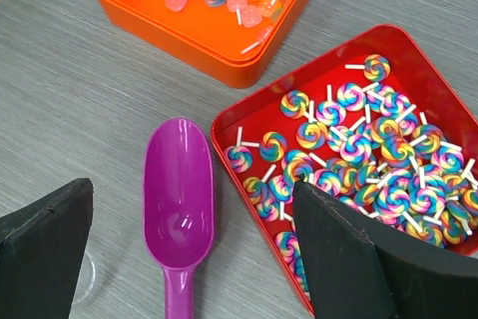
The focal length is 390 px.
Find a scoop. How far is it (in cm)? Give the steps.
Location: (178, 168)
Edge pixels: (149, 251), (209, 251)
Apparent size = 209 − 149 = 60 px
True size ≈ 4.8 cm
Distance from the camera = focal length × true size / apparent size = 390 × 4.8 / 60 = 31.2 cm
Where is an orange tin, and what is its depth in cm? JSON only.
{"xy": [191, 43], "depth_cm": 34.1}
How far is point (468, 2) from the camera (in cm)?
37.8
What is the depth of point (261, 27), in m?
0.389
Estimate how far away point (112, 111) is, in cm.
39.0
